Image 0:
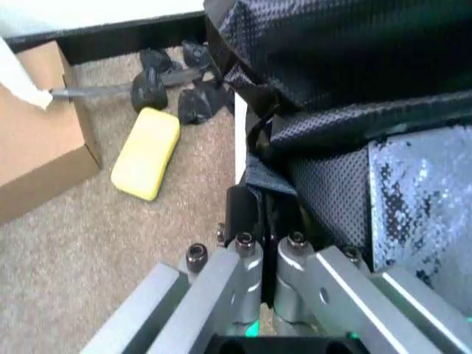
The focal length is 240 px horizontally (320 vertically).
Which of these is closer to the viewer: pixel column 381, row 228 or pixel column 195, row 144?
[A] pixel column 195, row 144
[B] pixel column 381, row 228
[B] pixel column 381, row 228
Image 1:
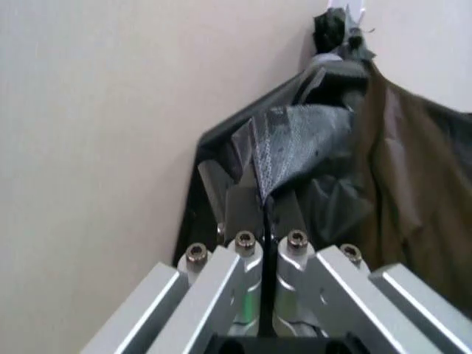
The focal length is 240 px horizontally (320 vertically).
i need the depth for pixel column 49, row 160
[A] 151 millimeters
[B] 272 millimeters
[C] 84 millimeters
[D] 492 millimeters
[B] 272 millimeters
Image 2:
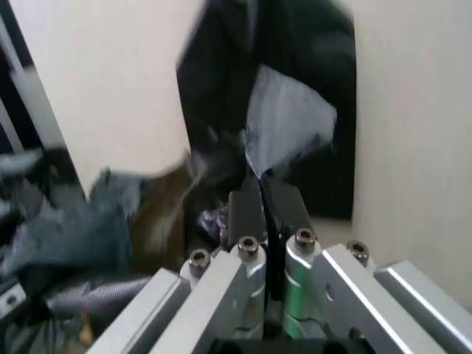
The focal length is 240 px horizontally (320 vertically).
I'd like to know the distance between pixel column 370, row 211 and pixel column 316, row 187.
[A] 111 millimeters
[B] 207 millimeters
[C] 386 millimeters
[A] 111 millimeters
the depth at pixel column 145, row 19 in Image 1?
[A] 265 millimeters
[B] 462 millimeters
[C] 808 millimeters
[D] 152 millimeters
[A] 265 millimeters
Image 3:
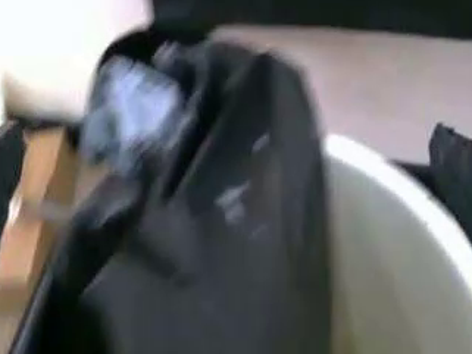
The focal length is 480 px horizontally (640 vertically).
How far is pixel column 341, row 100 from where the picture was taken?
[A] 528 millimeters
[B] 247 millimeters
[A] 528 millimeters
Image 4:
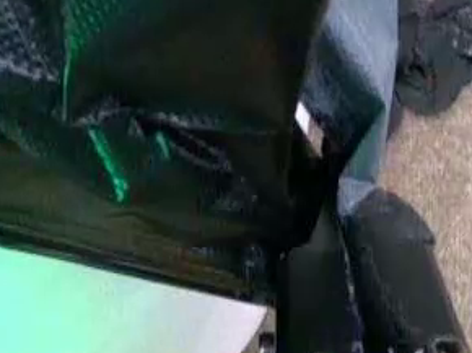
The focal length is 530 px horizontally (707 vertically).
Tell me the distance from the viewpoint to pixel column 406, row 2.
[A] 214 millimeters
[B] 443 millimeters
[B] 443 millimeters
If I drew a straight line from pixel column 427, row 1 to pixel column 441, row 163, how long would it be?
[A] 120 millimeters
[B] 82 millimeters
[A] 120 millimeters
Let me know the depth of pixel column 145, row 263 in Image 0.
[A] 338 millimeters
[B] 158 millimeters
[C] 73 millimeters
[A] 338 millimeters
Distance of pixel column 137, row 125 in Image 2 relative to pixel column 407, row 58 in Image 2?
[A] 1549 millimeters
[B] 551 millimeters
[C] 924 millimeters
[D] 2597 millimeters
[B] 551 millimeters
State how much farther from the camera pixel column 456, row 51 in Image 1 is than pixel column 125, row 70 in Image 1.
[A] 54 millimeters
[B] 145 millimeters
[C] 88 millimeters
[B] 145 millimeters
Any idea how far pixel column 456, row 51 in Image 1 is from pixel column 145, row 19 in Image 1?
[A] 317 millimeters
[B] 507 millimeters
[B] 507 millimeters
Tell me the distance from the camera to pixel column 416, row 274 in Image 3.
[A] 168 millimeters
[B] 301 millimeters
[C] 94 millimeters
[B] 301 millimeters
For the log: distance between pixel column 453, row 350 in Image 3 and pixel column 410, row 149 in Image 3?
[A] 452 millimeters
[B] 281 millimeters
[B] 281 millimeters
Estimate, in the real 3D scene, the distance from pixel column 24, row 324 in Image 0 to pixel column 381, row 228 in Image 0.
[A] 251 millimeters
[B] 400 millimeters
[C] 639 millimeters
[B] 400 millimeters
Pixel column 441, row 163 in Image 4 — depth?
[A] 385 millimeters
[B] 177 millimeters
[A] 385 millimeters
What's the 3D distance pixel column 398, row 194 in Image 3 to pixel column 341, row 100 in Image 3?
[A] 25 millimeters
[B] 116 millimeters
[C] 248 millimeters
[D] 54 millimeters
[C] 248 millimeters
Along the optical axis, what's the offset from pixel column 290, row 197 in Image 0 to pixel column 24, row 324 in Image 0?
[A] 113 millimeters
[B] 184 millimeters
[B] 184 millimeters
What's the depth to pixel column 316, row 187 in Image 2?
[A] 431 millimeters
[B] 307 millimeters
[A] 431 millimeters
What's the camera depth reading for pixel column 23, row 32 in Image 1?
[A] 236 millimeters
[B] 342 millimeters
[A] 236 millimeters
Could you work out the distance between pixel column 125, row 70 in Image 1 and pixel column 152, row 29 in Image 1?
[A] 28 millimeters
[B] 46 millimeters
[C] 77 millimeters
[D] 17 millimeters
[B] 46 millimeters
